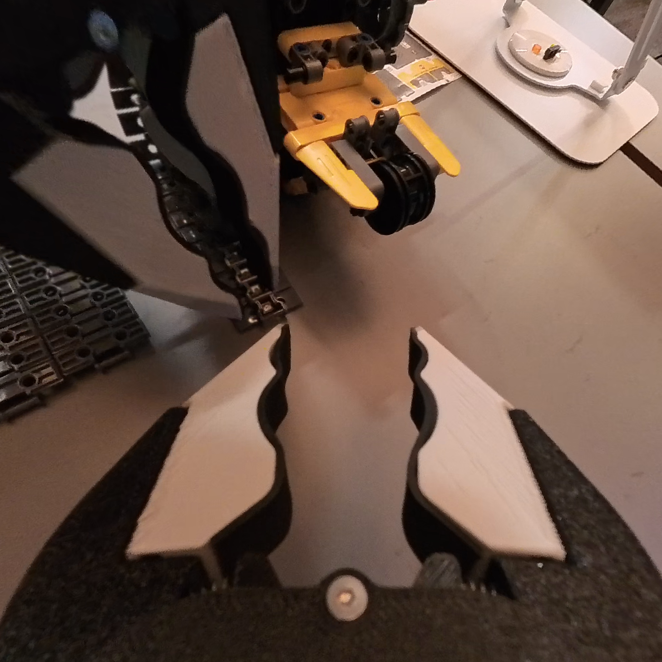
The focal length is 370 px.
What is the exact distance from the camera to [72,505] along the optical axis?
15.0 centimetres

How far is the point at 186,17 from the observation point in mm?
100

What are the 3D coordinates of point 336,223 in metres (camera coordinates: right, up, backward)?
(0.005, 0.066, -0.238)

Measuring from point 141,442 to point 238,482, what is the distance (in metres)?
0.028

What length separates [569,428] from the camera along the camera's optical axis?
194mm

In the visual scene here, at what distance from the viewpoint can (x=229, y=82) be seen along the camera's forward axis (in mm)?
114

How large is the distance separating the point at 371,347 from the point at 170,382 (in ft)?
0.338

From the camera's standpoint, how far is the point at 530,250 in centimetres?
25.2

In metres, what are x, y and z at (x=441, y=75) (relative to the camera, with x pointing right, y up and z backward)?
(0.095, 0.213, -0.326)

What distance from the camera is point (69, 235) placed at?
9.9 cm

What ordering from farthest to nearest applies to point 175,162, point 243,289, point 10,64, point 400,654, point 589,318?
point 589,318
point 243,289
point 175,162
point 10,64
point 400,654

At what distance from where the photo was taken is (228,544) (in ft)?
0.202

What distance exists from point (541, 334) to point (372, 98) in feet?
0.532

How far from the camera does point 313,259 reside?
0.223 meters

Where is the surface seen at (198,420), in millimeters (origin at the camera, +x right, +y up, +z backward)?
(-32, -22, -89)

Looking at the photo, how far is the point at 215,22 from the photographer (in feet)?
0.342

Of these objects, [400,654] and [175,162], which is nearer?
[400,654]

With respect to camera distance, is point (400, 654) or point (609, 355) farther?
point (609, 355)

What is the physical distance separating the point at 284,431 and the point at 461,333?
11.7 centimetres

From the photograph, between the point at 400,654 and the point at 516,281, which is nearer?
the point at 400,654

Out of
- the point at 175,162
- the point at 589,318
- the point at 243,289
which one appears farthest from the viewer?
the point at 589,318

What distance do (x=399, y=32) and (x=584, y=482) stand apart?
0.702 feet

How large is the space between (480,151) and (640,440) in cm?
23.2
